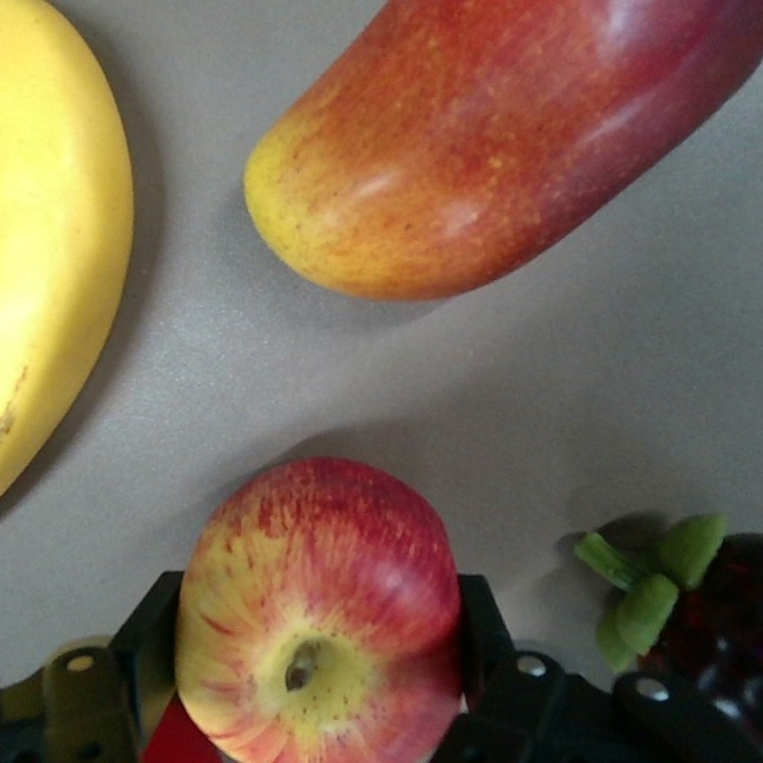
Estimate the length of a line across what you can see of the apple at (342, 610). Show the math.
Real span ~ 6.1 cm
Edges: (180, 610), (460, 610)
Span in the image = 460 - 180 = 280 px
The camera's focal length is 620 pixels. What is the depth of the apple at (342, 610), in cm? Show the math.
Depth = focal length * real span / span in the image = 620 * 6.1 / 280 = 13.5 cm
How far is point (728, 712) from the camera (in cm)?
14.3
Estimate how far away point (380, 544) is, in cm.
13.3
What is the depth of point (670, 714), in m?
0.098
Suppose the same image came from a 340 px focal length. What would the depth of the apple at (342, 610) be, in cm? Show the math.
Depth = focal length * real span / span in the image = 340 * 6.1 / 280 = 7.4 cm
